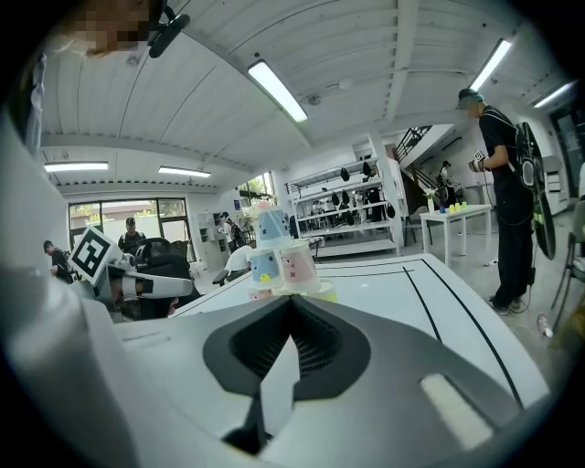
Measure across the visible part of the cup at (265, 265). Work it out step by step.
Physical size ≈ 8.5 cm
Opposite edges: (263, 249), (269, 289)
Size in pixels = √((269 - 263)² + (289 - 249)²) = 40 px
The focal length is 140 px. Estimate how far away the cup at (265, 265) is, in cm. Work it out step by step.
Distance from the camera = focal length × physical size / size in pixels = 140 × 8.5 / 40 = 29.8 cm
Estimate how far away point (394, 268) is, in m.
0.379
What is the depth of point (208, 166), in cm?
314.0
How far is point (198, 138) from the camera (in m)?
2.028
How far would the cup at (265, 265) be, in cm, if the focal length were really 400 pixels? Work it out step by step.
Distance from the camera = focal length × physical size / size in pixels = 400 × 8.5 / 40 = 85.0 cm
